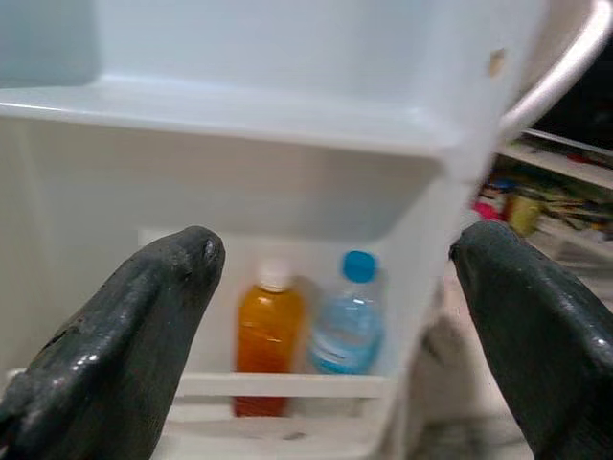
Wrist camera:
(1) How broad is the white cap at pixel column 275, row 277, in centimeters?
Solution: It measures about 2.8 cm.
